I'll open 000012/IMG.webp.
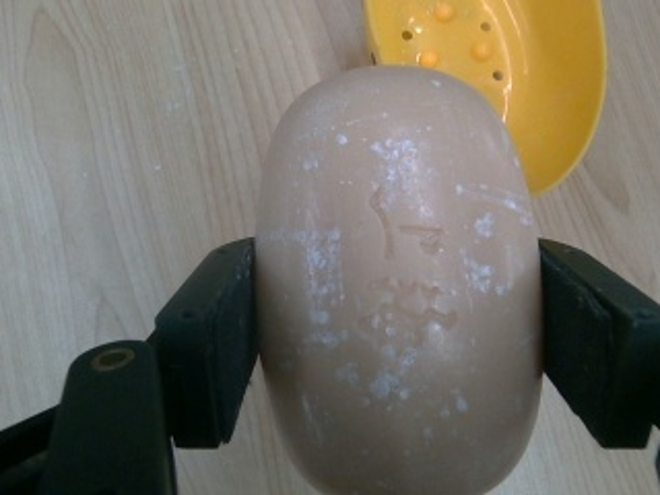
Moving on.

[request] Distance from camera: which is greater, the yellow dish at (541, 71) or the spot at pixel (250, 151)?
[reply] That's the spot at pixel (250, 151).
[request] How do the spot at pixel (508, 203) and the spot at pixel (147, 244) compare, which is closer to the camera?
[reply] The spot at pixel (508, 203) is closer to the camera.
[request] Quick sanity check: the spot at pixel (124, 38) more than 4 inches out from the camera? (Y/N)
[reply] Y.
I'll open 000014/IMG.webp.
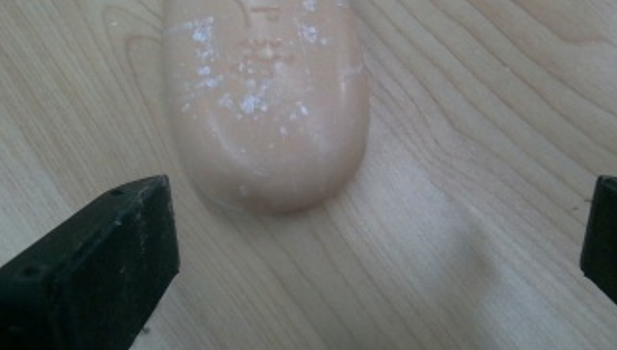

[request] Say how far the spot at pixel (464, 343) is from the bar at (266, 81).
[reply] Looks like 3.7 inches.
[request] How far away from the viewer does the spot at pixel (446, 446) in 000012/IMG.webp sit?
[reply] I'd estimate 2.7 inches.
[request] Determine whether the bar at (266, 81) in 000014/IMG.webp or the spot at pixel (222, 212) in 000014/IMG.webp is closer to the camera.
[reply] That's the bar at (266, 81) in 000014/IMG.webp.
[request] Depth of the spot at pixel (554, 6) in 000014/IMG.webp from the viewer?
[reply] Estimated at 5.6 inches.
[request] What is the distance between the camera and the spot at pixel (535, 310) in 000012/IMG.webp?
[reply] Around 2.9 inches.
